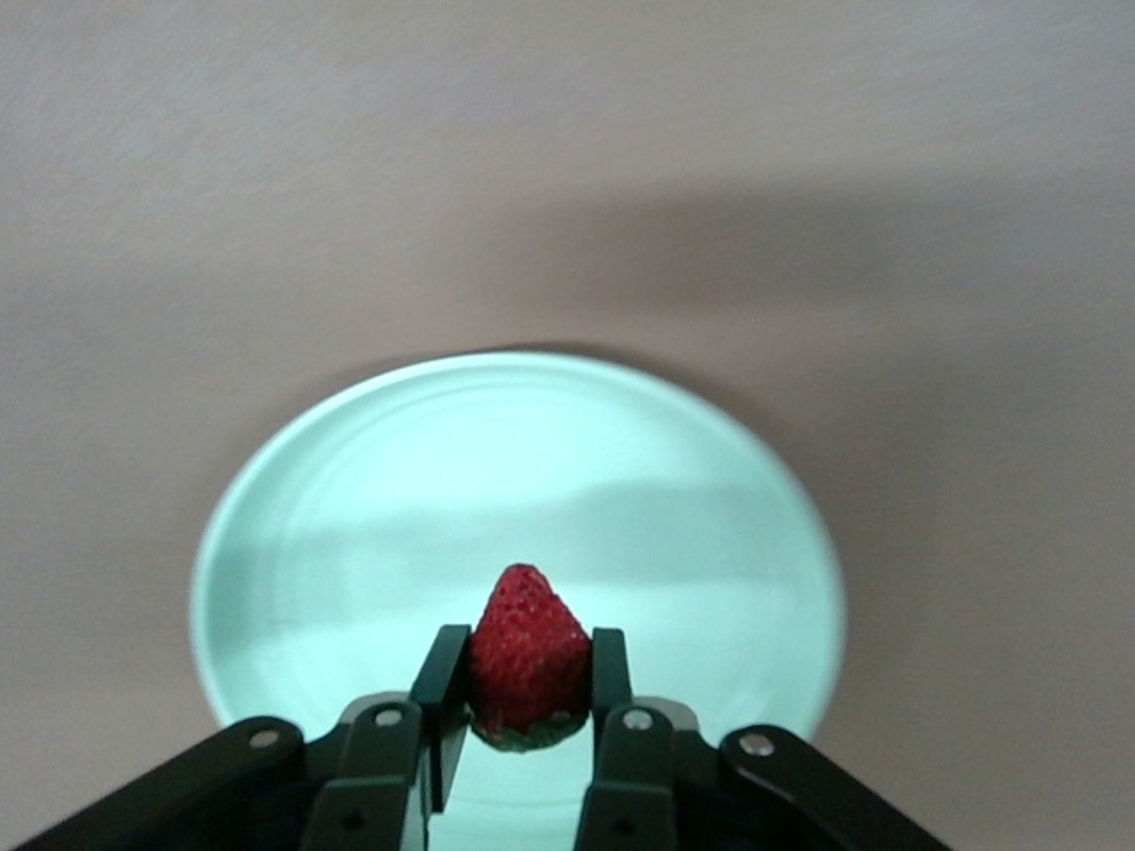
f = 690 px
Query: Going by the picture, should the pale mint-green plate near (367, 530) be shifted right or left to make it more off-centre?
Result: left
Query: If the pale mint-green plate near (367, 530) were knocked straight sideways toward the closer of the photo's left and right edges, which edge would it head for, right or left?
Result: left
